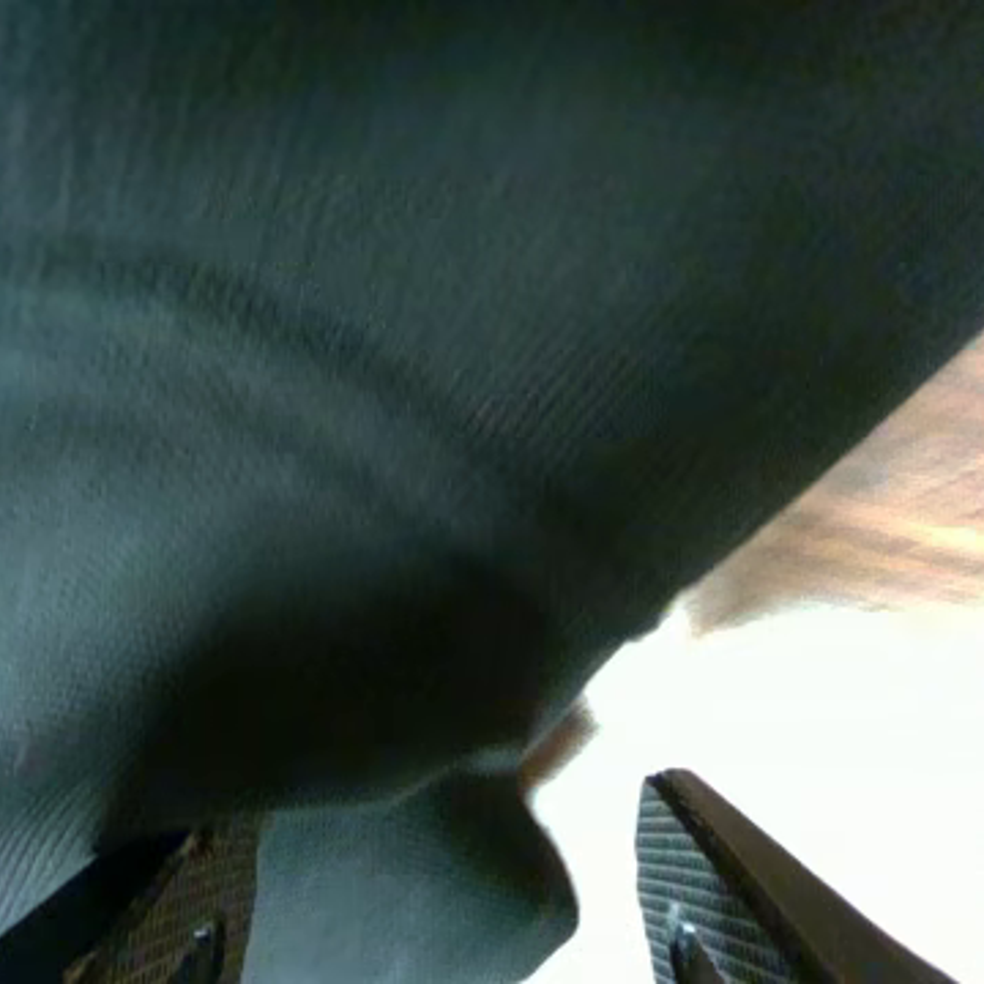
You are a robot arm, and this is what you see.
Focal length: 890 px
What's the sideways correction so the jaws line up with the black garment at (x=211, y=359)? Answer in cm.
2.2 left
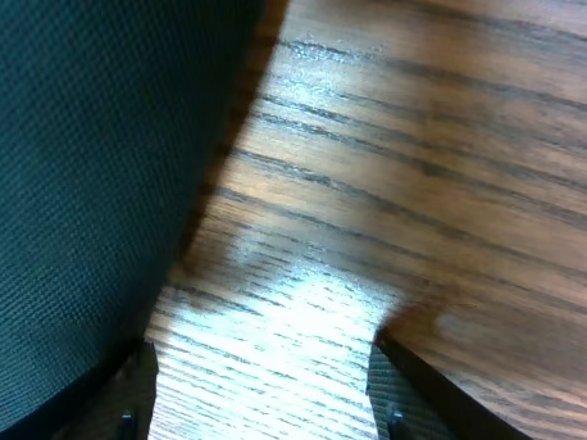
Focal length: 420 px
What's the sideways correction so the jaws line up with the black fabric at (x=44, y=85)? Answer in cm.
3.1 left
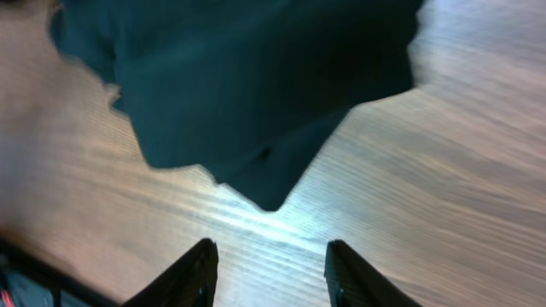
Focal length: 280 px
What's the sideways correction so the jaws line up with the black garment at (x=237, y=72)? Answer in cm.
2.5 left
